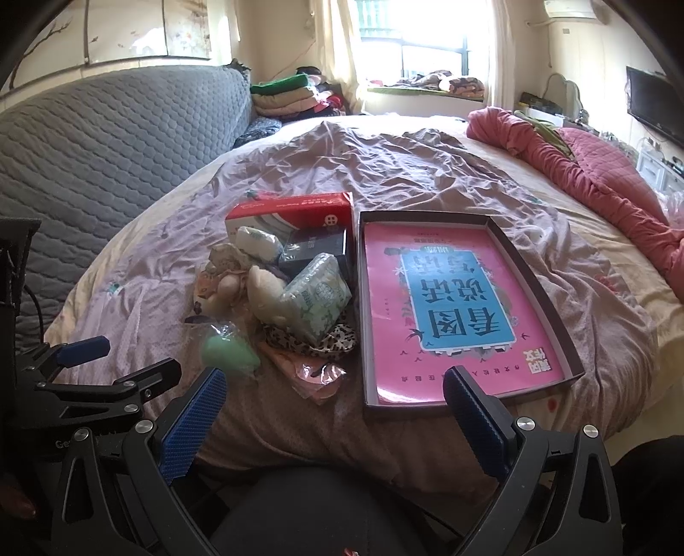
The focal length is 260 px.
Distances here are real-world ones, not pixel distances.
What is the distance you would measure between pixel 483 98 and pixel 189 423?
11.411 feet

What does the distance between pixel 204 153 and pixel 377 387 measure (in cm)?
120.5

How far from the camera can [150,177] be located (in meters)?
0.651

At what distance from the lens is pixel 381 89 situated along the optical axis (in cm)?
222.4

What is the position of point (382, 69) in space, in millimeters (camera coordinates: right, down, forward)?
(582, -2880, 2454)

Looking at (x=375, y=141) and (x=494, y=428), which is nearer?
(x=494, y=428)

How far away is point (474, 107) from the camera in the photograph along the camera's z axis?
2.164m

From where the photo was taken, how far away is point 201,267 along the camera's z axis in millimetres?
337

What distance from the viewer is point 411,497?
0.630ft

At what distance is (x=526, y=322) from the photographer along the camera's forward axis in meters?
0.250

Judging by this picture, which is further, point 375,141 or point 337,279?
point 375,141

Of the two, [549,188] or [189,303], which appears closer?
[189,303]

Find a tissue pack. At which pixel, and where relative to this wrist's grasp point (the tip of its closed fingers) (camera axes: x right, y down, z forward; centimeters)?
(318, 296), offset (-1.8, -3.3, 10.7)

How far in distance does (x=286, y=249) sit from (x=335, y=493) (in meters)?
0.248

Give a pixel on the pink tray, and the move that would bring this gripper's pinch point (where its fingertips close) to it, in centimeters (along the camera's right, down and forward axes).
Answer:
(495, 233), offset (24.9, -13.1, 22.8)

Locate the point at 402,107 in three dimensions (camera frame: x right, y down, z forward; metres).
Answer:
(0.719, -2.035, 2.326)

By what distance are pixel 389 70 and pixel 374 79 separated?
27.0cm

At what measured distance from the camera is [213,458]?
203 mm

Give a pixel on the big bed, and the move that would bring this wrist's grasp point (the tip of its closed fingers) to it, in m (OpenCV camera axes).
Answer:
[426, 179], offset (0.218, -0.313, 0.448)

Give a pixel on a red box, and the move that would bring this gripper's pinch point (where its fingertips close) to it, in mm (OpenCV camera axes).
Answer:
(295,209), offset (-55, -143, 194)

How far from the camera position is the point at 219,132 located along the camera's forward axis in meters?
1.061
